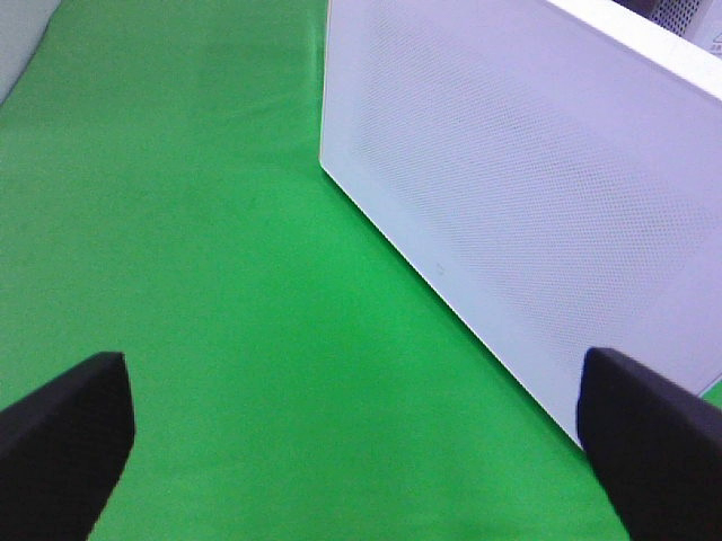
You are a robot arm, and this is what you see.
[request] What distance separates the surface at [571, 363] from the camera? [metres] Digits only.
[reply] 0.344
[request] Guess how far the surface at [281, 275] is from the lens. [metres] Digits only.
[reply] 0.451
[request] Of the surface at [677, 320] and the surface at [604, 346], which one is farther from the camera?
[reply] surface at [604, 346]
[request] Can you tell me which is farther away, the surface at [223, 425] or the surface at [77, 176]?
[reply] surface at [77, 176]
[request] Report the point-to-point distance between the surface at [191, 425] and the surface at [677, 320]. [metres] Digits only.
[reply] 0.292
